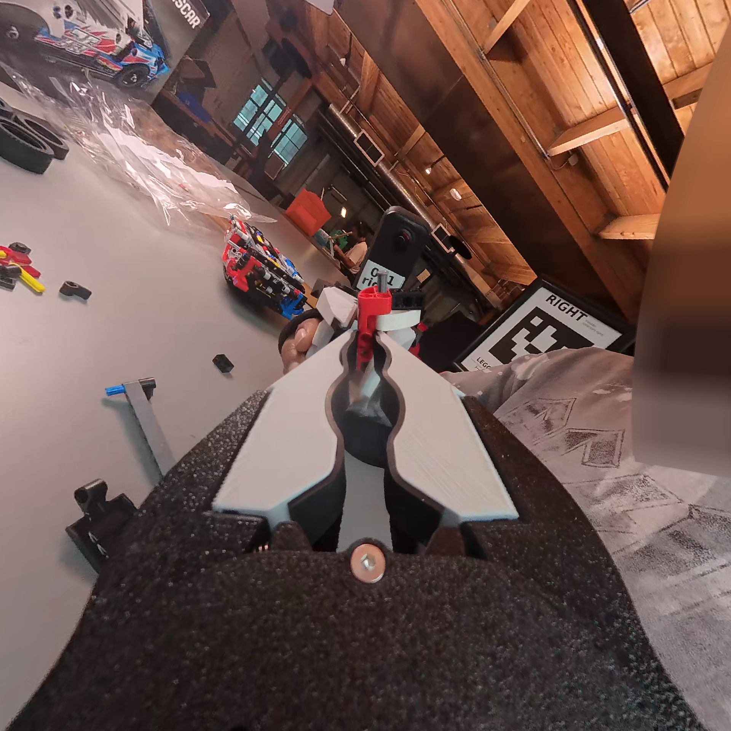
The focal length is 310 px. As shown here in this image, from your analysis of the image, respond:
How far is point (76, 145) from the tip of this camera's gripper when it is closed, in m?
0.536

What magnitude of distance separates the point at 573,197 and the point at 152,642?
192.07 inches

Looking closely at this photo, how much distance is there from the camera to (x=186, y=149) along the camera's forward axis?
583mm

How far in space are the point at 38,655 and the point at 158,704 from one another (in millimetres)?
111

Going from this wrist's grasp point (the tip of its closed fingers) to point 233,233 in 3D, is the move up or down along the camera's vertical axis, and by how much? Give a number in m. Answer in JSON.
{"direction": "up", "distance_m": 0.167}

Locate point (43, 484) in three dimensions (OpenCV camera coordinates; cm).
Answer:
(-13.6, 5.0, 13.0)

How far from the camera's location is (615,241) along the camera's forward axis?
153.53 inches

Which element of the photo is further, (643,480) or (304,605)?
(643,480)

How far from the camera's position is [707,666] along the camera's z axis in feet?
0.508

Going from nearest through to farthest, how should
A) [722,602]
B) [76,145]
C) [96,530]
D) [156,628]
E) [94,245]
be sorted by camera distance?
[156,628] → [96,530] → [722,602] → [94,245] → [76,145]

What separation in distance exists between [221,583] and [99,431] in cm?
16.4

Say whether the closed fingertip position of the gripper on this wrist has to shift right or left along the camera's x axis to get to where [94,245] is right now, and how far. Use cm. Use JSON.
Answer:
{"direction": "left", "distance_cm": 24.5}

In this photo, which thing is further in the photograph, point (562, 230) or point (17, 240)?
point (562, 230)

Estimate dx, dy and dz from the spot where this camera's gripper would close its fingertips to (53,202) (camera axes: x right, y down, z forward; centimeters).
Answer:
(-28.4, -13.4, 12.7)

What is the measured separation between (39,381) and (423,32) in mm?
4561

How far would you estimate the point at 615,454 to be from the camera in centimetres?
25.2

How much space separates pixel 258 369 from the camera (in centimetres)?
33.3

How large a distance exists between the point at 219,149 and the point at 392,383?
4.634m

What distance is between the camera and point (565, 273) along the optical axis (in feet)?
13.492

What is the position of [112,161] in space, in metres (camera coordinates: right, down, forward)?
(-0.339, -0.273, 0.411)

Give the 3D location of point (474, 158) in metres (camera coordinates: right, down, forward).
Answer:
(1.242, -2.368, 3.503)

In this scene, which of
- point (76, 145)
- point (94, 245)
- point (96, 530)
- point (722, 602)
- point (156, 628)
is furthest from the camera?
point (76, 145)

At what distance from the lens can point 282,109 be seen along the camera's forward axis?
4936 millimetres

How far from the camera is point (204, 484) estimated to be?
68 mm

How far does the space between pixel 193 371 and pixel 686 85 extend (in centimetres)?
367.9

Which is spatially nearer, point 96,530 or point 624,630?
point 624,630

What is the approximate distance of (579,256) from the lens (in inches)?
156.16
